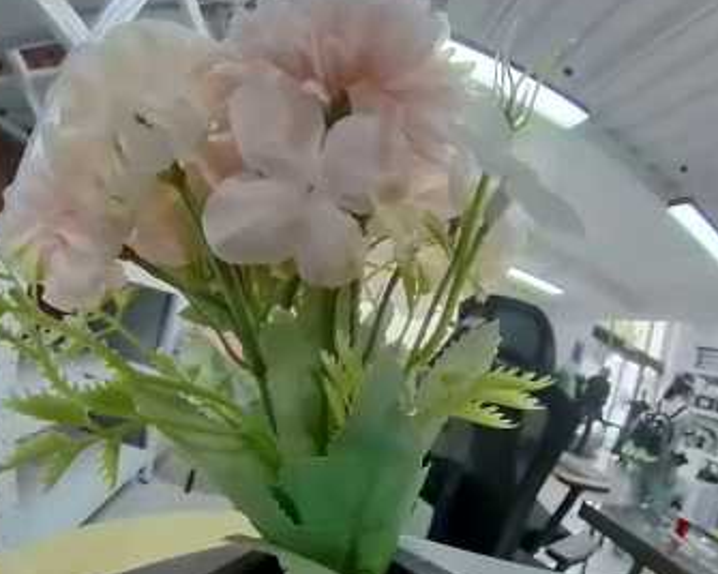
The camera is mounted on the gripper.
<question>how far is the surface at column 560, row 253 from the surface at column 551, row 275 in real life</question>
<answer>Roughly 59 centimetres</answer>
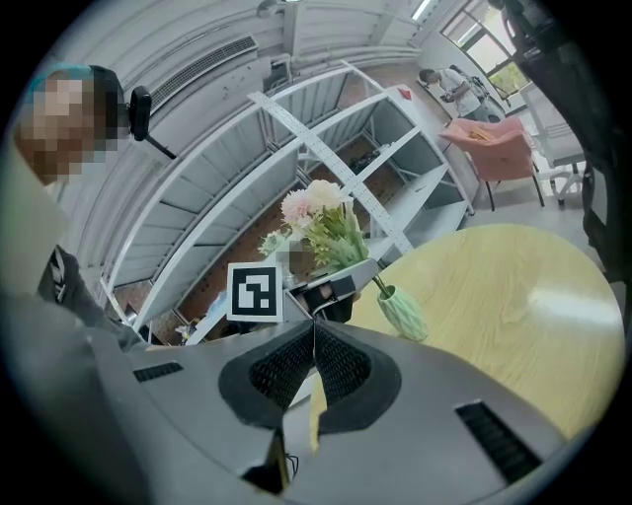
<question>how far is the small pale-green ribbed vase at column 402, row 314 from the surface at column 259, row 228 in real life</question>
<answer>Roughly 139 centimetres</answer>
